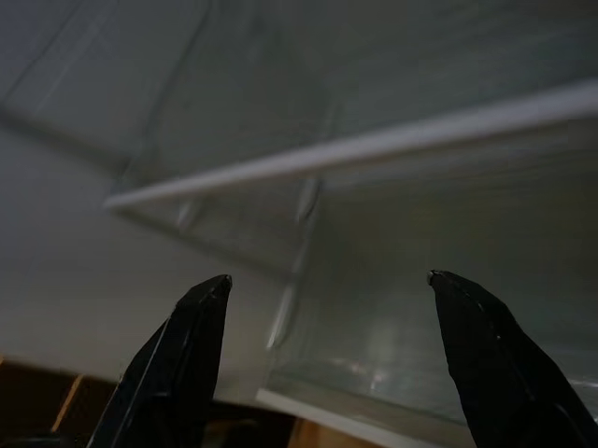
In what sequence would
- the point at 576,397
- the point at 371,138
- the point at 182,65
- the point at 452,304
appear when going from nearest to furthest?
the point at 576,397 < the point at 452,304 < the point at 371,138 < the point at 182,65

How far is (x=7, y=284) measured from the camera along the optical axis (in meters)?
0.236

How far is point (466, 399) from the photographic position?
0.285 feet

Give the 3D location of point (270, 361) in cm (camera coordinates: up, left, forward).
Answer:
(-14.4, 2.9, 38.2)

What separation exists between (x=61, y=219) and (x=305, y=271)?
24.2 cm

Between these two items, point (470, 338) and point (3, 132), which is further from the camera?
point (3, 132)

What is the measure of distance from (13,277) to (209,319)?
0.718ft

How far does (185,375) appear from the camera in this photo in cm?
7.2

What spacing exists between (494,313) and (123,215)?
0.273 metres

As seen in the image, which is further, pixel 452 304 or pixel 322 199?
pixel 322 199

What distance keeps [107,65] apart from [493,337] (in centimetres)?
31.4

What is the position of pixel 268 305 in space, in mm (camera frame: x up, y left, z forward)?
(-89, 32, 392)

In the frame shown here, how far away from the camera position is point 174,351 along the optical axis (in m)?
0.073

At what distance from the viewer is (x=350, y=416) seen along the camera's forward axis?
0.338 meters

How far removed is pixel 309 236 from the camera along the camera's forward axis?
16.96 inches

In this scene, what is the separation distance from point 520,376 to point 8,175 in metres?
0.287

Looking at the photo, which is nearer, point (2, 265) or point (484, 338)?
point (484, 338)

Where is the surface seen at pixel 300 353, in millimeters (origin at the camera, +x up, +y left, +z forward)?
(-142, -1, 402)

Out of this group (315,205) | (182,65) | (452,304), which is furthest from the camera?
(315,205)

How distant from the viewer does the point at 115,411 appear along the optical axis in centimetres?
6.4

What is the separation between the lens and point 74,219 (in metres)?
0.264

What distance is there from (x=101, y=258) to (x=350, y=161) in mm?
219

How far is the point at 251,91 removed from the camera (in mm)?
393
